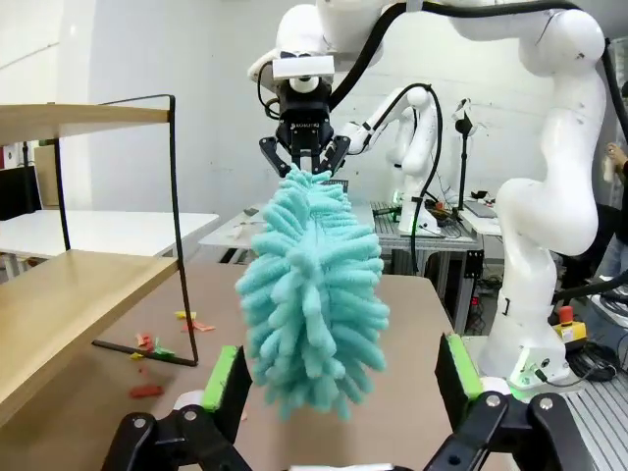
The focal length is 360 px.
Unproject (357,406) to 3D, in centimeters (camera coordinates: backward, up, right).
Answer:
(-40.2, -20.3, 5.3)

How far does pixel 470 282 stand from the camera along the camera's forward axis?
65.01 inches

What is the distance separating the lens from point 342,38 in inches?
18.25

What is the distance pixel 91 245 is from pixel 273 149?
2.988ft

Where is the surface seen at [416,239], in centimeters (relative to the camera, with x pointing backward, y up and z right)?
(-166.5, 0.5, 49.1)

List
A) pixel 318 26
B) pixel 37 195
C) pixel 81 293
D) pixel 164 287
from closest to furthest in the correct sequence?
pixel 81 293
pixel 318 26
pixel 164 287
pixel 37 195

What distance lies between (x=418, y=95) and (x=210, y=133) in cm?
224.4

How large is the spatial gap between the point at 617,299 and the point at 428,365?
66.6 centimetres

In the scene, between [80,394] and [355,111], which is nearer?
[80,394]

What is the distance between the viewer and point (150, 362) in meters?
0.463

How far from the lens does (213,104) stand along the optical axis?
3.154 m

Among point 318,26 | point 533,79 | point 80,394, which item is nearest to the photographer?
point 80,394

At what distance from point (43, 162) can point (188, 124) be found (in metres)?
1.313

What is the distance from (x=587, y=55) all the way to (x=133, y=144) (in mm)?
2227

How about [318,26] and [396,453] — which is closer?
[396,453]

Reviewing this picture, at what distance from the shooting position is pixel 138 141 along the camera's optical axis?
6.579 ft

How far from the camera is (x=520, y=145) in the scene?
10.139ft

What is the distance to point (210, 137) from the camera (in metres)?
3.188

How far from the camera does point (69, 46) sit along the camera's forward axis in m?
1.358

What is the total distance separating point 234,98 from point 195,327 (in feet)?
10.101

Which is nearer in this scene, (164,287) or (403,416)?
(403,416)

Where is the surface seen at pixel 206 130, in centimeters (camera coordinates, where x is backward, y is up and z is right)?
(-305.6, 101.6, -98.9)

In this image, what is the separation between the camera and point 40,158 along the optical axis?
1621 mm
